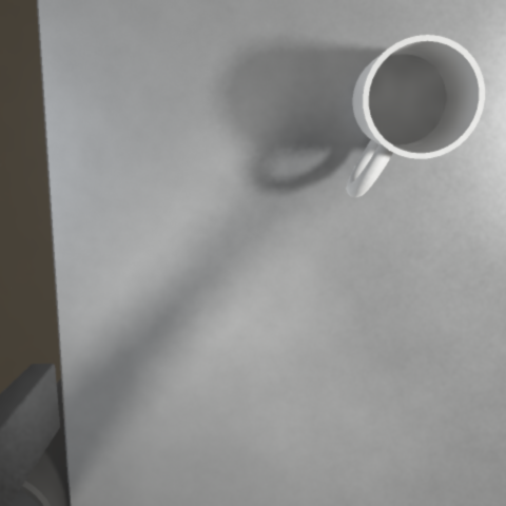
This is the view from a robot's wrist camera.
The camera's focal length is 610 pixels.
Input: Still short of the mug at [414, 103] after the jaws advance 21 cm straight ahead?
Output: Yes
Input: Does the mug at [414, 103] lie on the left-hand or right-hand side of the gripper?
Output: My answer: right.
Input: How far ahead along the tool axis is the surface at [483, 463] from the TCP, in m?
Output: The surface at [483, 463] is 0.304 m ahead.
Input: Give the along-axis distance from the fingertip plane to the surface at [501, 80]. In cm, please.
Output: That'd be 30.7 cm.
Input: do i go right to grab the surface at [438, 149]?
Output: Yes
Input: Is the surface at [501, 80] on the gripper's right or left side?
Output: right
